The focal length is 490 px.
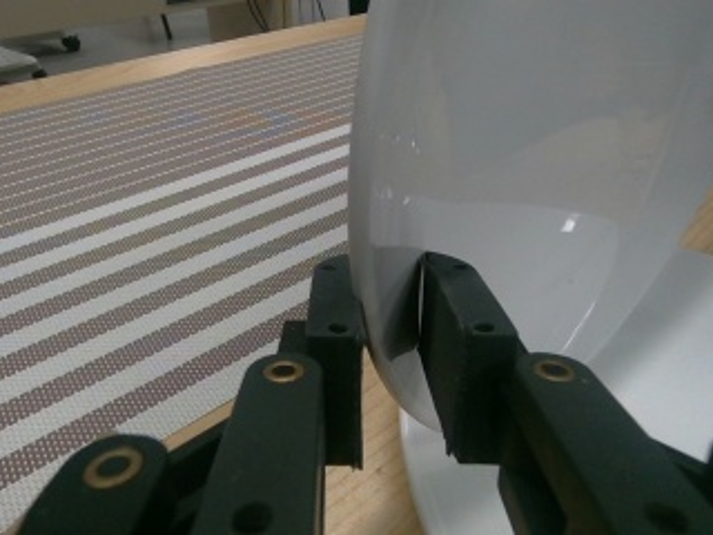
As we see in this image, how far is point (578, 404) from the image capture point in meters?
0.064

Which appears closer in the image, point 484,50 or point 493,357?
point 493,357

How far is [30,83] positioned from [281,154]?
0.752 feet

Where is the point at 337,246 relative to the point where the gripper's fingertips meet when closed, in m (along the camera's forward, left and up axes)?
(0.136, 0.016, 0.018)

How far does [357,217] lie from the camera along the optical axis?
84 millimetres

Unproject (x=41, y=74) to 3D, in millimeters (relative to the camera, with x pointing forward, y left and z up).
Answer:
(1632, 1095, 670)

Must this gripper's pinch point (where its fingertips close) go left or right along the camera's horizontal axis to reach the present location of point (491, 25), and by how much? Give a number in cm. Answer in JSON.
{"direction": "right", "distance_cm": 2.1}

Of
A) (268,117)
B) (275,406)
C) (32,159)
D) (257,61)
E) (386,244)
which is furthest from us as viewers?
(257,61)

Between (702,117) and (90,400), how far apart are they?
9.89 inches

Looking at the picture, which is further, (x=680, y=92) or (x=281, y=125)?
(x=281, y=125)

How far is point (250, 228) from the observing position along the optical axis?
256 millimetres

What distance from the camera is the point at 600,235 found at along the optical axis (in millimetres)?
181

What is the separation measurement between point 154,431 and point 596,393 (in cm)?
15.3

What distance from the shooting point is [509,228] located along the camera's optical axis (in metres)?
0.148

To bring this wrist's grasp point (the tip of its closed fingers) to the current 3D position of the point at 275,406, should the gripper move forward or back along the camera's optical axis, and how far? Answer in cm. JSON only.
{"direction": "back", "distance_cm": 5.0}

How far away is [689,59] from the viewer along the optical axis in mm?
166

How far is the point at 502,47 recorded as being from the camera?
0.101 metres

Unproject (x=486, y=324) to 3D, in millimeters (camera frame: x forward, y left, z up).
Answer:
(78, -21, -9)

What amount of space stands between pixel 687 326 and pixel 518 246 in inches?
4.40

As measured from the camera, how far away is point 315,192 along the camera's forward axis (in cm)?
28.2

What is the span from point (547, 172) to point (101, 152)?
0.892 ft

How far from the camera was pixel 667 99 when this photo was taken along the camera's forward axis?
6.69 inches

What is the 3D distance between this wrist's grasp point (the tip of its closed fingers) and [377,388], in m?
0.088

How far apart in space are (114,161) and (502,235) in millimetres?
252

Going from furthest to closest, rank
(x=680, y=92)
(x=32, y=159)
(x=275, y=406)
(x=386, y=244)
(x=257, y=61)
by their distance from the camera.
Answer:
(x=257, y=61) > (x=32, y=159) > (x=680, y=92) > (x=386, y=244) > (x=275, y=406)

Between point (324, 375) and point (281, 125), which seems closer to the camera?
point (324, 375)

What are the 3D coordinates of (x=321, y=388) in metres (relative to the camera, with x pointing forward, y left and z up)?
(0.069, 0.005, -0.017)
